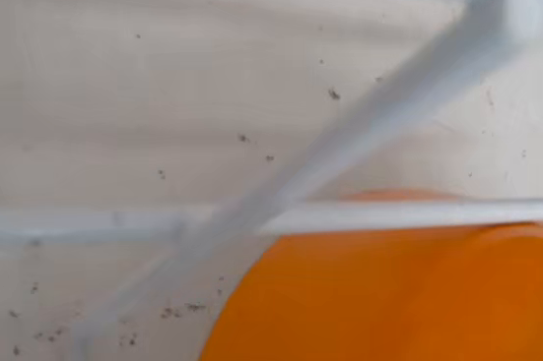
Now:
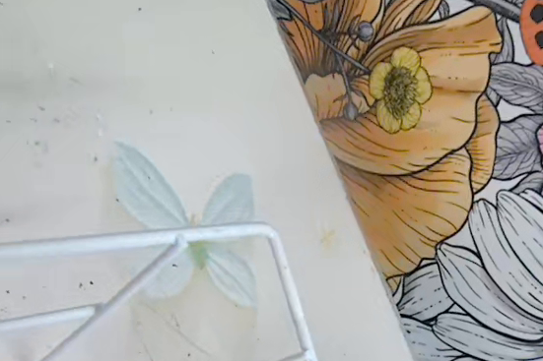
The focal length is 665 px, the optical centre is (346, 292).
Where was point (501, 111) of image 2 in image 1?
out of view
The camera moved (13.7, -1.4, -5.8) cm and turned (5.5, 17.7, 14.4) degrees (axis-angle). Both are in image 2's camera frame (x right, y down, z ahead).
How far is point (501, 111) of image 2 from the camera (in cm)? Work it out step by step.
In image 1: out of view, so can't triangulate
Estimated depth ~ 52.4 cm
